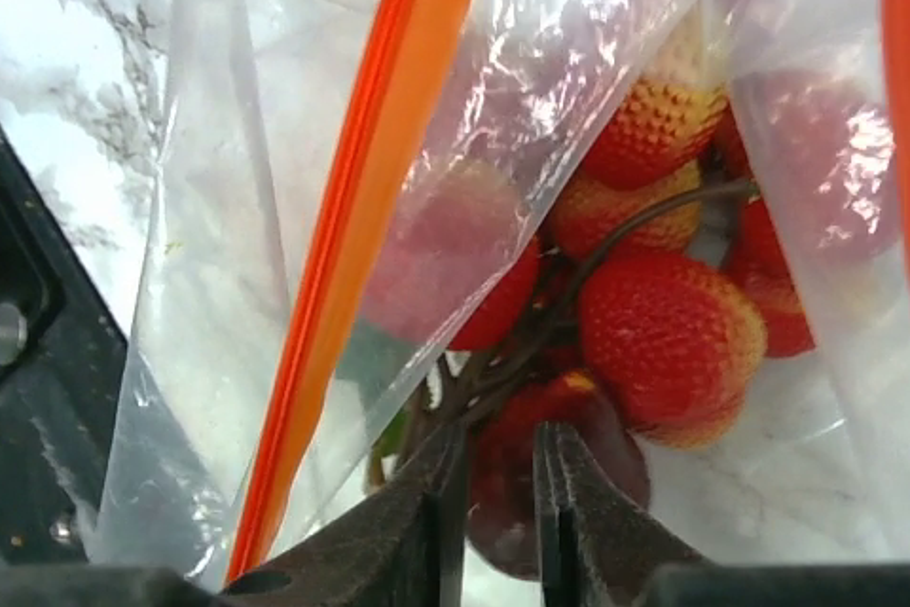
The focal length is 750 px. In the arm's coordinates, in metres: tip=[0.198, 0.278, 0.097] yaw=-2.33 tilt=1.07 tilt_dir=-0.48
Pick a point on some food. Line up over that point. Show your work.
Food: pixel (590, 209)
Going straight down, the gripper lands at: (532, 432)
Gap right in the image: about 0.008 m
Gap up in the image: about 0.053 m
Image right, in the arm's axes = (cos(yaw), sin(yaw)) = (cos(-2.33), sin(-2.33)) = (-0.688, -0.725)
Image up, in the arm's axes = (-sin(yaw), cos(yaw)) = (0.725, -0.688)
Move = gap right * image right + gap up * image up = 0.008 * (-0.688, -0.725) + 0.053 * (0.725, -0.688) = (0.033, -0.042) m
New position = tip + move = (0.198, 0.278) + (0.033, -0.042) = (0.231, 0.236) m
Length of the move = sqrt(0.033^2 + (-0.042)^2) = 0.053 m
Lined up already (within 0.02 m)? 0.053 >= 0.02, so no
